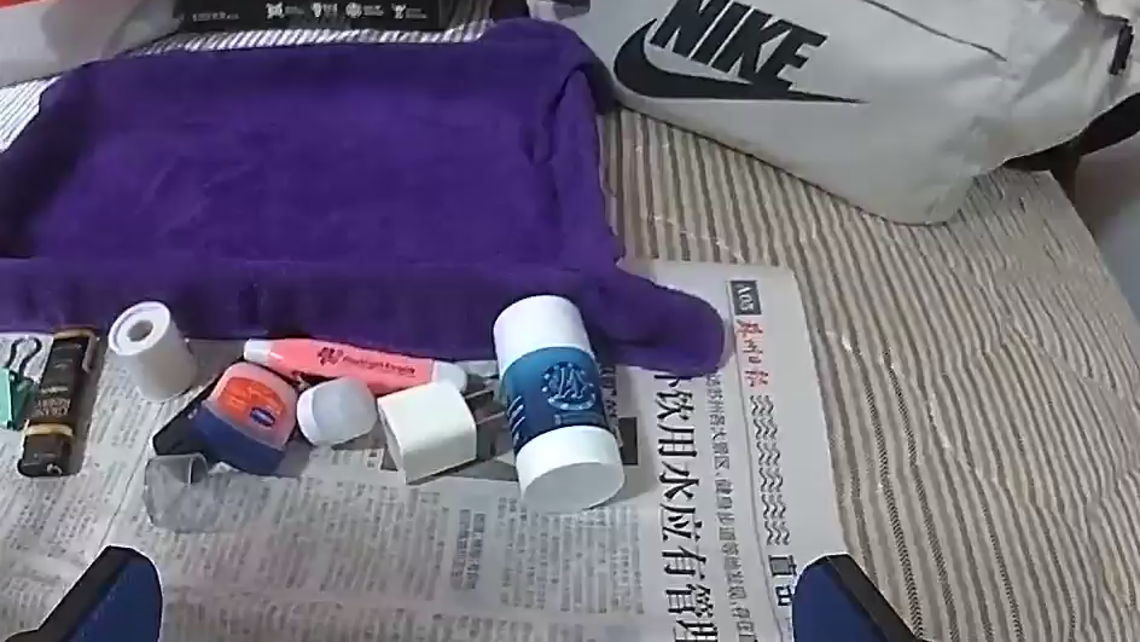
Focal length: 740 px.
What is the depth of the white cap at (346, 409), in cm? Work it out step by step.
True size ≈ 3.0 cm
Edges: (297, 422), (377, 402)
Size in pixels = √((377 - 297)² + (422 - 402)²) = 82 px
Depth = focal length · true size / size in pixels = 740 · 3.0 / 82 = 27.1 cm
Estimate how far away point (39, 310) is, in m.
0.309
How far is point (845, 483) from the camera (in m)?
0.267
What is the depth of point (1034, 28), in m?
0.276
